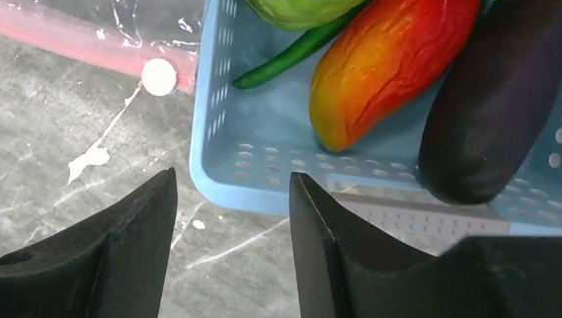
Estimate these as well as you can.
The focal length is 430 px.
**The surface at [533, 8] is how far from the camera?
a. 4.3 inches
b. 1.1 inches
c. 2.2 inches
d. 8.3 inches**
d

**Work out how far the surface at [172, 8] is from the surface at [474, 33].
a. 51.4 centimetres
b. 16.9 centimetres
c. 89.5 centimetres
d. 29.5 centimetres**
b

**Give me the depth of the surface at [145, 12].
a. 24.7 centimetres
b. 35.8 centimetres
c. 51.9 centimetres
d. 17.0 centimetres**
a

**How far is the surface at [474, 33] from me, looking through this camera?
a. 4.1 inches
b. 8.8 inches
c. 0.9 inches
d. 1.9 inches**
b

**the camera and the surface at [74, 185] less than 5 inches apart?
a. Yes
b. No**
b

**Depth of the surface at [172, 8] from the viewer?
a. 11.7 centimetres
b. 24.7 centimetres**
b

